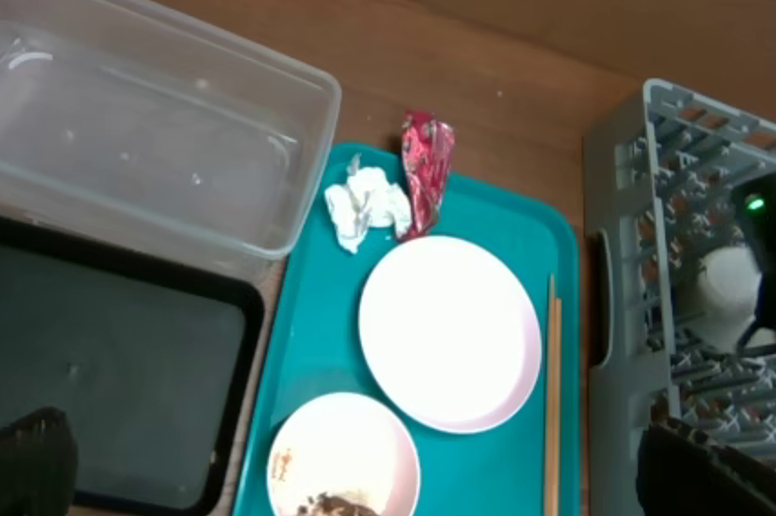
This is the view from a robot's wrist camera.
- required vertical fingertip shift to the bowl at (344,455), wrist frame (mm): 304 down
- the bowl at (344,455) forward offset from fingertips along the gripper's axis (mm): 282
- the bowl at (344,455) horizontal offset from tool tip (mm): 13 to the left
